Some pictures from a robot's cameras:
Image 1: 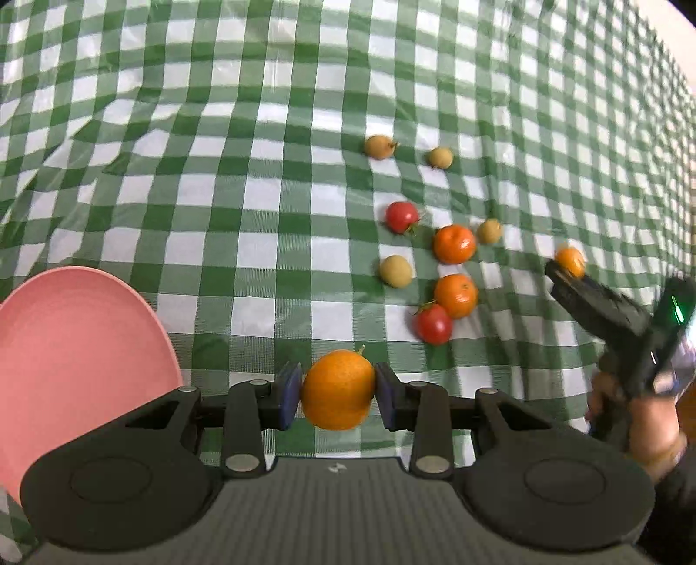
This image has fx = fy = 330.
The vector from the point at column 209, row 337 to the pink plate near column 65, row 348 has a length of 0.121 m.
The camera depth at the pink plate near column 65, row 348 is 0.174 m.
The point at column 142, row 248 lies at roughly 0.230 m from the camera.
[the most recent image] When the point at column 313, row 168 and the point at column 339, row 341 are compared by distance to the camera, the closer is the point at column 339, row 341.
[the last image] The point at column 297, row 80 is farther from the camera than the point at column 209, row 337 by 0.093 m.
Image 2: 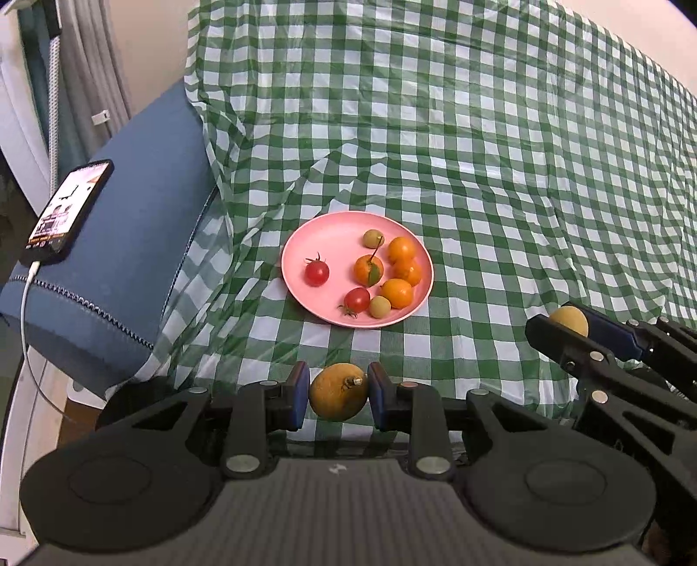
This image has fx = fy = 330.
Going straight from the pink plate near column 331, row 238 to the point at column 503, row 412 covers 0.400 m.
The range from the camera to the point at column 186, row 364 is 0.324 m.
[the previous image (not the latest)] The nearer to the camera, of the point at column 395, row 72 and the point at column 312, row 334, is the point at column 312, row 334.
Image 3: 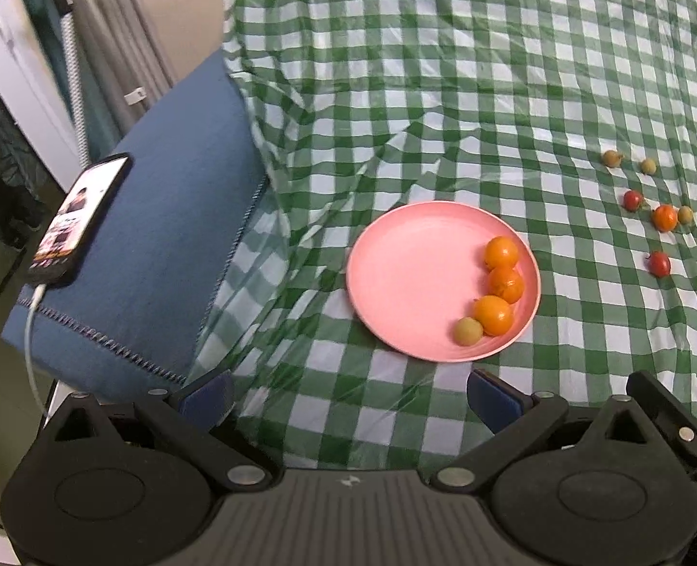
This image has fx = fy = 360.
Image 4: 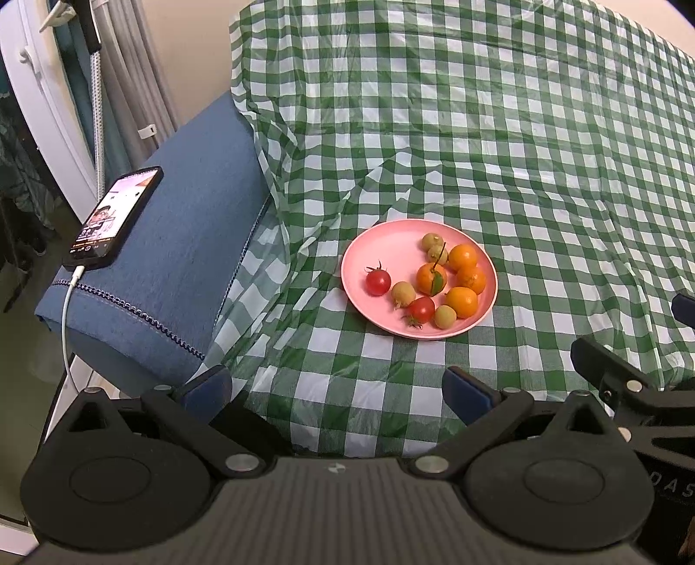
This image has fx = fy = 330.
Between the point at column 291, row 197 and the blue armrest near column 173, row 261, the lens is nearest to the blue armrest near column 173, row 261.
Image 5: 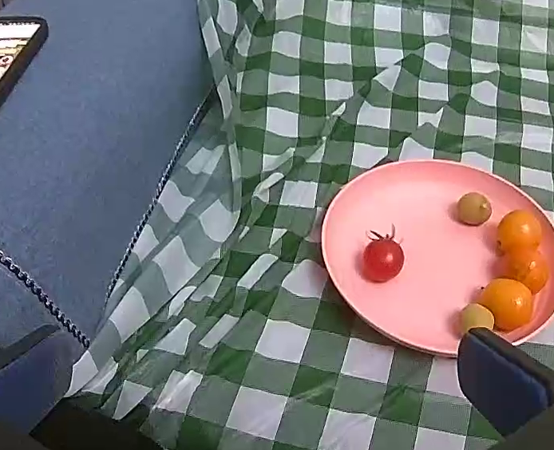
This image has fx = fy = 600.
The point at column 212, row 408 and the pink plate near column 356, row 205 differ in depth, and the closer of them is the point at column 212, row 408.
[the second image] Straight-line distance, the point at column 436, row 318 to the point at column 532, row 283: 0.183 m.
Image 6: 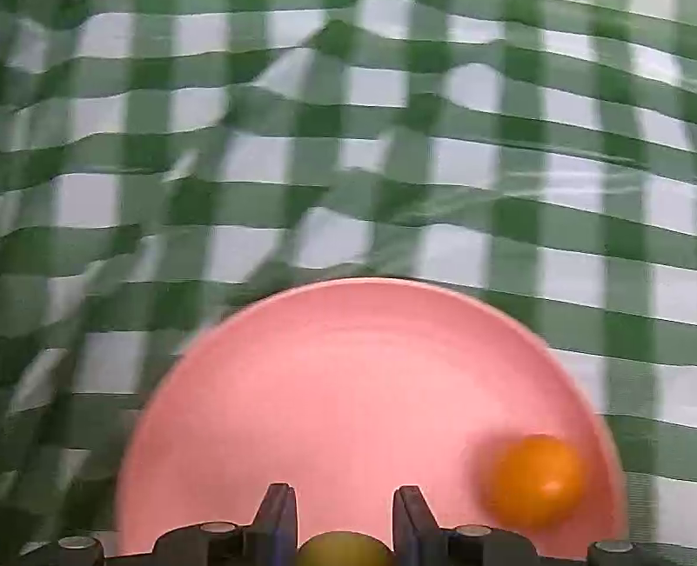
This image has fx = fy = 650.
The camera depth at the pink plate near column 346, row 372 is 0.276 m.
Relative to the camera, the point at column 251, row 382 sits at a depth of 0.270 m.
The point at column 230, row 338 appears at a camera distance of 0.267 m.
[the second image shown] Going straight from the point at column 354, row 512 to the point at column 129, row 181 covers 0.403 m.
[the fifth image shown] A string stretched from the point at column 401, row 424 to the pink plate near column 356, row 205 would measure 0.188 m.
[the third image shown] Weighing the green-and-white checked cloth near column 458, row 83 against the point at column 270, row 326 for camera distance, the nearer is the point at column 270, row 326.
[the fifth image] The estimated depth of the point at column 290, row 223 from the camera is 0.482 m.
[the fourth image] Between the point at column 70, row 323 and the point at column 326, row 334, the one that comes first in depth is the point at column 70, row 323.
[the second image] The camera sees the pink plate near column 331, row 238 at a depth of 0.461 m.
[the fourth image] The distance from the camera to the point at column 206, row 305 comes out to 0.326 m.
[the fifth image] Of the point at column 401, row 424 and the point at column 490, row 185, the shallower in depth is the point at column 401, row 424.
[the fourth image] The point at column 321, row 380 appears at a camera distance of 0.334 m.
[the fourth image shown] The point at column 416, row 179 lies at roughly 0.547 m from the camera.
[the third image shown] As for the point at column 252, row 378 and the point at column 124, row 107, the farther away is the point at column 124, row 107.
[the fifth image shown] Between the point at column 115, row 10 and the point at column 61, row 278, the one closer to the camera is the point at column 61, row 278.
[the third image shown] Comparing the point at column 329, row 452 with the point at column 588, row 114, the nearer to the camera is the point at column 329, row 452.
